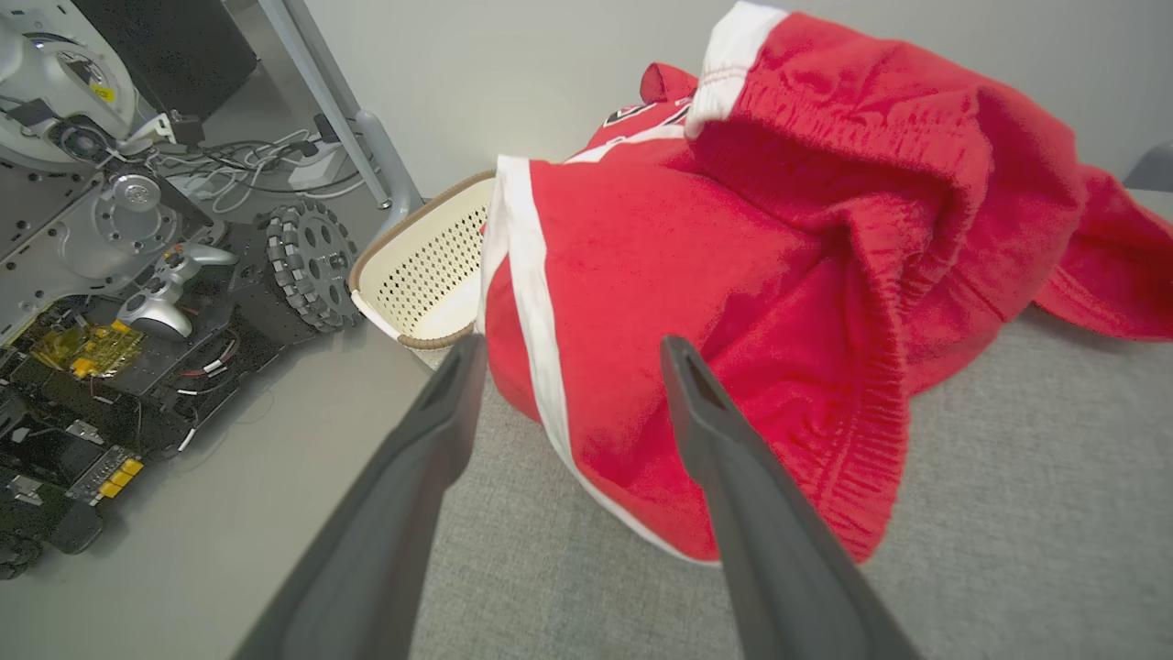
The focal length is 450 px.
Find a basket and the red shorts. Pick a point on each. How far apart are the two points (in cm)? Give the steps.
Basket: at (413, 274), depth: about 68.5 cm
Red shorts: at (686, 274), depth: about 14.4 cm
Offset in the image plane: about 29.9 cm
Depth offset = 68.5 - 14.4 = 54.1 cm
Distance = sqrt(offset in the image plane^2 + depth offset^2) = sqrt(29.9^2 + 54.1^2) = 61.8 cm
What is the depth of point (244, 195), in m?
1.058
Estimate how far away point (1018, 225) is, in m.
0.131
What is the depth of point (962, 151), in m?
0.116
